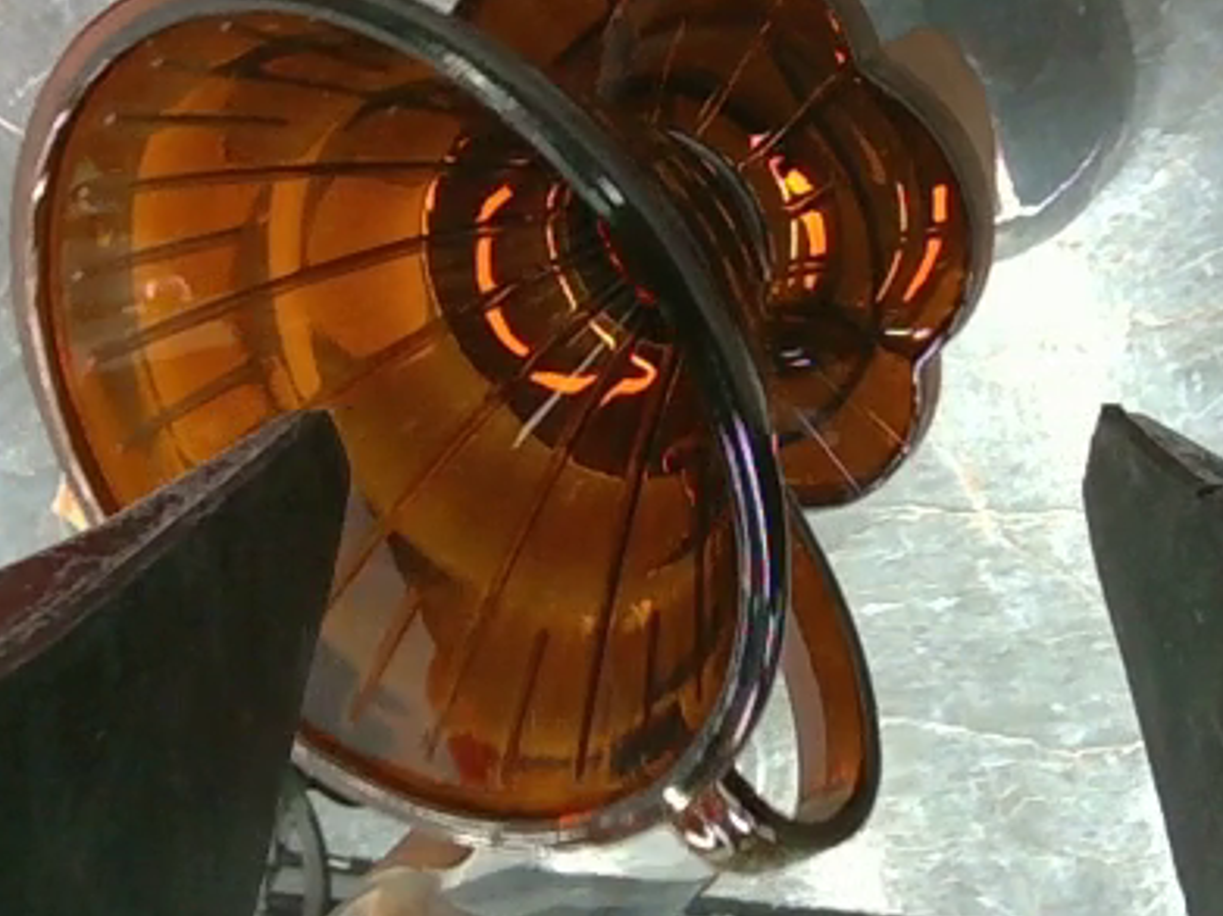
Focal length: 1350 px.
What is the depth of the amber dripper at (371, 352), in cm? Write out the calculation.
True span ≈ 12.2 cm
Opposite edges: (24, 316), (926, 410)
Span in the image = √((926 - 24)² + (410 - 316)²) = 907 px
Distance = focal length · true span / span in the image = 1350 · 12.2 / 907 = 18.2 cm
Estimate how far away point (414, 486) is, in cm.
18.8
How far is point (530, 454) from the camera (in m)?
0.19
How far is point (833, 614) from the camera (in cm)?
17.3
